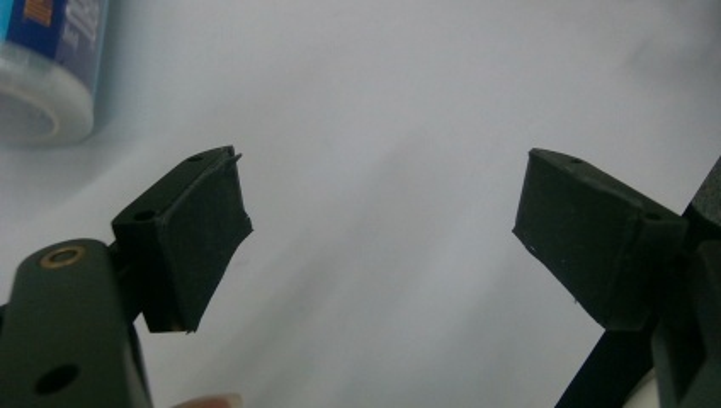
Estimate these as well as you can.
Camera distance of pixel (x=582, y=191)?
About 82 mm.
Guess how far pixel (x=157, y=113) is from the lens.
About 175 mm from the camera.
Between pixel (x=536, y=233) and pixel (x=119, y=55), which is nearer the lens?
Should be pixel (x=536, y=233).
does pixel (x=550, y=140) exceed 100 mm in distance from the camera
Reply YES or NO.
YES
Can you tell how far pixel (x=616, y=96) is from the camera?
That's 210 mm.
